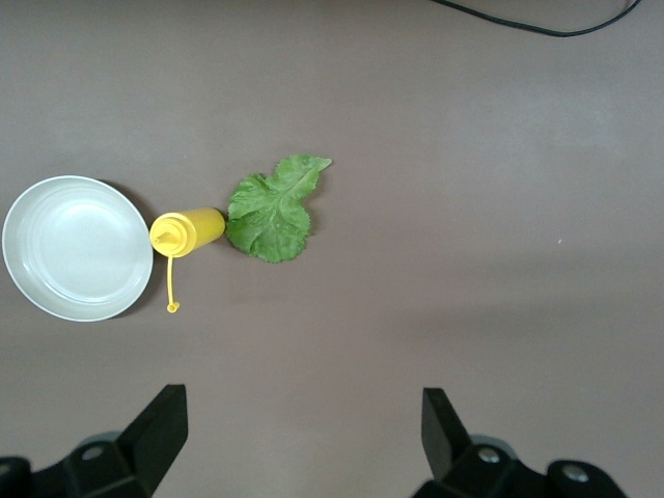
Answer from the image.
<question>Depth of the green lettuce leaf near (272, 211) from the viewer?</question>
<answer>About 534 millimeters.</answer>
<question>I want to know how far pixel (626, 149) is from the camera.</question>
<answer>About 544 millimeters.</answer>
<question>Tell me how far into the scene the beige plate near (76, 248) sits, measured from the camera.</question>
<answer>About 550 millimeters.</answer>
